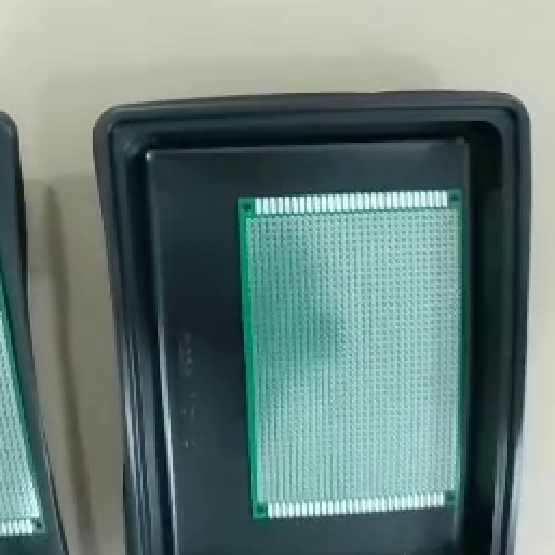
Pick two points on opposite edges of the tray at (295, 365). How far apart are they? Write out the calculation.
Real span ≈ 13.4 cm
Edges: (122, 375), (523, 354)
Span in pixels = √((523 − 122)² + (375 − 354)²) = 402 px
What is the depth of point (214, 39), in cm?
25.4
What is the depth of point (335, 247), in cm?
26.5
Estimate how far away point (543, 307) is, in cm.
26.9
